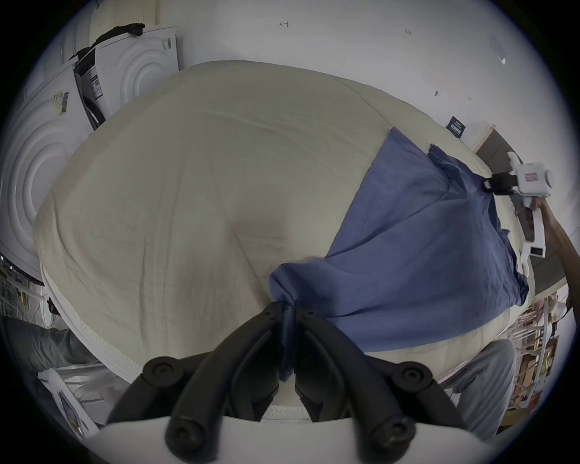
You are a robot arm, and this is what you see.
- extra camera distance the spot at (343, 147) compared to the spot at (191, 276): 10 cm.
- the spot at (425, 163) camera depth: 25 cm.
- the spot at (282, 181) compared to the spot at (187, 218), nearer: The spot at (187, 218).
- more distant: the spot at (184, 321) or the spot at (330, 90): The spot at (330, 90).
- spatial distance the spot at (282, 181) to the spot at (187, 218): 10 cm.
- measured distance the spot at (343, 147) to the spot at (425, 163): 18 cm.
